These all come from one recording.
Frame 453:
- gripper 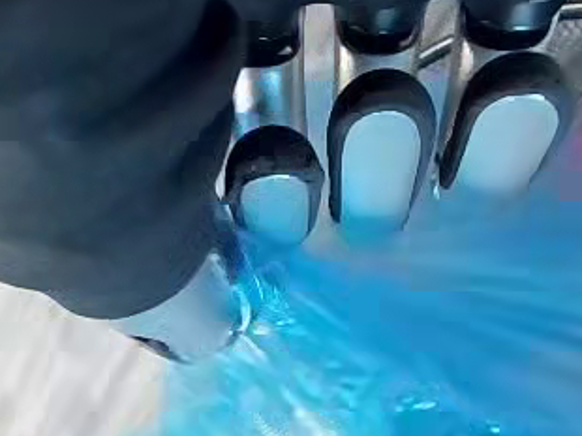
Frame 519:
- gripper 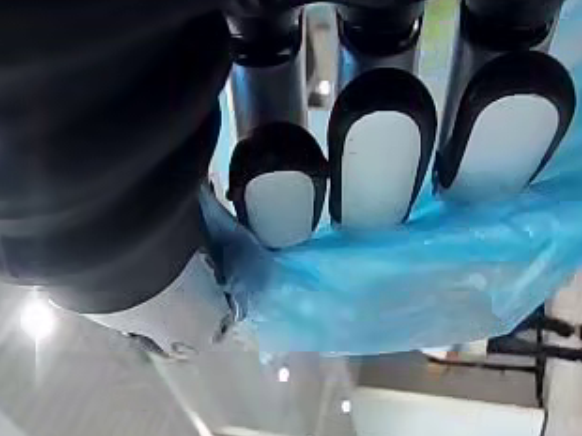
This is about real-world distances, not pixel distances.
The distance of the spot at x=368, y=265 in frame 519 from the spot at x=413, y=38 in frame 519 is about 4.8 centimetres.
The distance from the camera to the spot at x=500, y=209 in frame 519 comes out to 12.3 centimetres.
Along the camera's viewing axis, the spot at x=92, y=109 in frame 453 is 5.7 centimetres out.
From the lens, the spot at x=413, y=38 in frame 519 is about 10.7 centimetres away.
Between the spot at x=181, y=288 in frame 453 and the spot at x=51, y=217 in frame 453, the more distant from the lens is the spot at x=181, y=288 in frame 453.
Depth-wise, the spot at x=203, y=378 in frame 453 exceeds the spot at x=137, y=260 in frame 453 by 5.7 centimetres.
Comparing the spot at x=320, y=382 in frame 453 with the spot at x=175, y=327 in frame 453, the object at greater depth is the spot at x=320, y=382 in frame 453.
